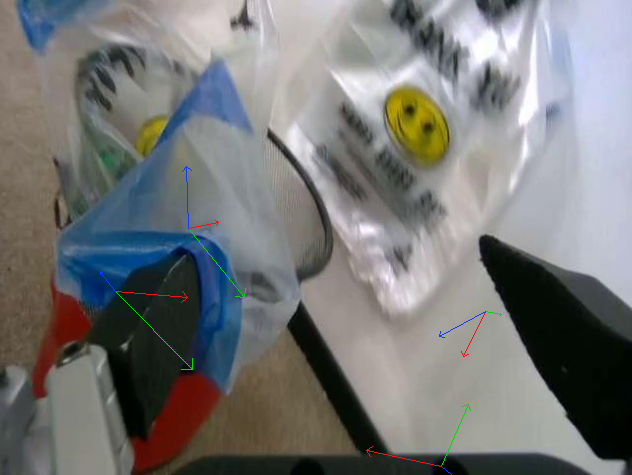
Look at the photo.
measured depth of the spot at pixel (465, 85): 44.5 centimeters
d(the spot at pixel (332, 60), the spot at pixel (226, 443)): 46.7 centimeters
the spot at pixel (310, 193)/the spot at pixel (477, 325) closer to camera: the spot at pixel (310, 193)
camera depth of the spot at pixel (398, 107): 48.3 centimeters
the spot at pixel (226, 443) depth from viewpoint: 46.9 centimeters
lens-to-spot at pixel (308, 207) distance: 36.2 centimeters
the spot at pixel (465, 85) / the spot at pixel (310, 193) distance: 25.9 centimeters
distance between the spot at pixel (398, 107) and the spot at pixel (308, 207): 21.7 centimeters
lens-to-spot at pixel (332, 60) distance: 51.3 centimeters
